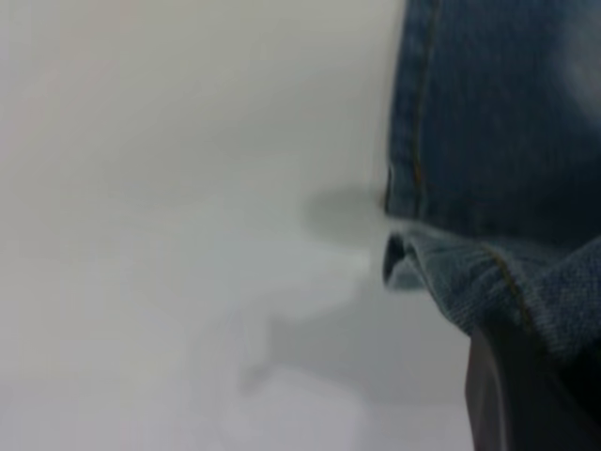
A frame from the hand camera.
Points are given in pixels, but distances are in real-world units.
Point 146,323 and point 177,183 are 64 mm apart.
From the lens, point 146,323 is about 257 mm away.
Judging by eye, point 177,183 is 262 mm from the camera.
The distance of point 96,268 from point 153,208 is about 39 mm.
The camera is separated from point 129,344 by 259 mm.
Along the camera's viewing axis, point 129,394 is 256 mm out.
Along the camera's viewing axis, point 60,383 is 266 mm out.
